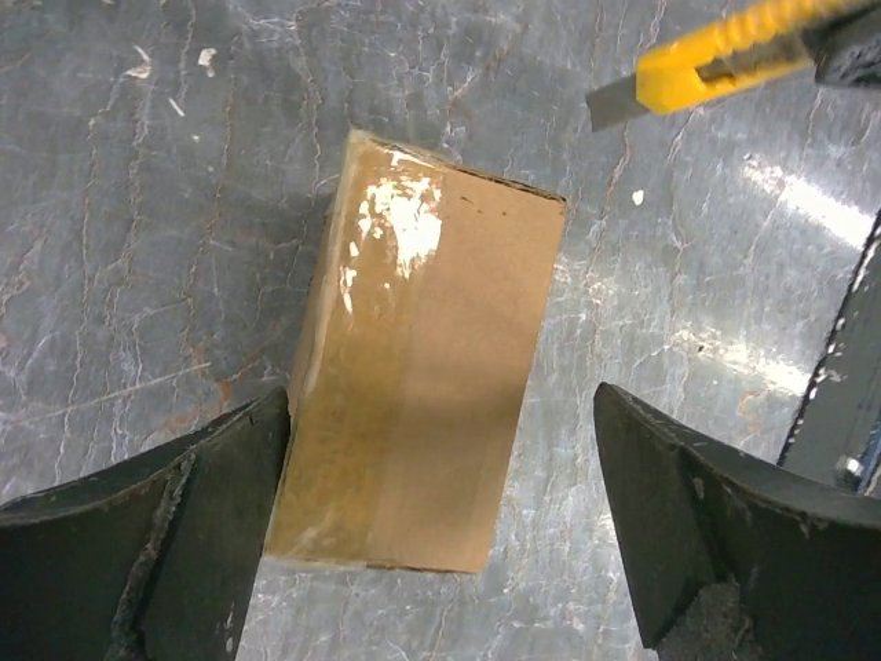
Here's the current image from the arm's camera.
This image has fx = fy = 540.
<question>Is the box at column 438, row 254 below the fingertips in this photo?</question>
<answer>No.</answer>
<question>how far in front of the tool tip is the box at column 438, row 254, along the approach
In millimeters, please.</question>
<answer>The box at column 438, row 254: 24 mm.</answer>
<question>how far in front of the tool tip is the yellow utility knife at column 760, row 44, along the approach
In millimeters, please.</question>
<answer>The yellow utility knife at column 760, row 44: 55 mm.</answer>
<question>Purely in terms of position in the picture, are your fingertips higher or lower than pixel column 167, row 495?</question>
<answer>In the picture, the fingertips appear higher than pixel column 167, row 495.</answer>
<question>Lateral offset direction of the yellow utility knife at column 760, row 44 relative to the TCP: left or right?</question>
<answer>That's right.</answer>
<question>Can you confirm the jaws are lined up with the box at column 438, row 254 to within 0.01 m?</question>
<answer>no</answer>
